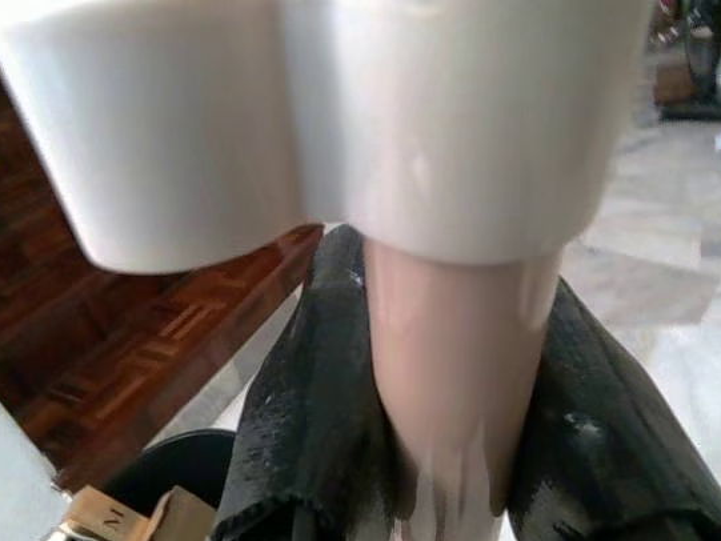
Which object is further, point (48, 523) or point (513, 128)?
point (48, 523)

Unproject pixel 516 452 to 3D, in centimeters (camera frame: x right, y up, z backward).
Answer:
(1.9, -2.2, -6.5)

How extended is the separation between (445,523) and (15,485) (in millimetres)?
1062

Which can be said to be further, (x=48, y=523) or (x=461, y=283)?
(x=48, y=523)

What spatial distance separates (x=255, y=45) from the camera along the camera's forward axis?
6.1cm

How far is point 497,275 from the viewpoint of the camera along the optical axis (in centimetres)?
6.8

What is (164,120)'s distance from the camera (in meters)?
0.062

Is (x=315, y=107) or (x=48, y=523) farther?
(x=48, y=523)

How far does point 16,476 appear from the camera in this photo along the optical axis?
2.946 ft

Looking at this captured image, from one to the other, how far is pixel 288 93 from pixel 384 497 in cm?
4.9

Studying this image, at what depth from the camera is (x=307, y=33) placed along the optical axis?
0.061m

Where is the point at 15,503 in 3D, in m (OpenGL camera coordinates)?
(-0.570, -0.384, -0.899)

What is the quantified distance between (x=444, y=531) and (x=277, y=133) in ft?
0.180

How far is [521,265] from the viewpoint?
0.225ft

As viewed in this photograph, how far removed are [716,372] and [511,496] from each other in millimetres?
1156

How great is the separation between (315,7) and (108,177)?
0.104 ft

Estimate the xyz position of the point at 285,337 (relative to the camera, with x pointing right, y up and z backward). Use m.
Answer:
(-0.010, -0.009, -0.070)

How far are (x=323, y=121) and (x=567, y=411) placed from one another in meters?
0.045

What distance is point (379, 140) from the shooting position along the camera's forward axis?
63mm

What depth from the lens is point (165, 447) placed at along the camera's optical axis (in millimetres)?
857

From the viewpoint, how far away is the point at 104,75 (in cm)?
6.0
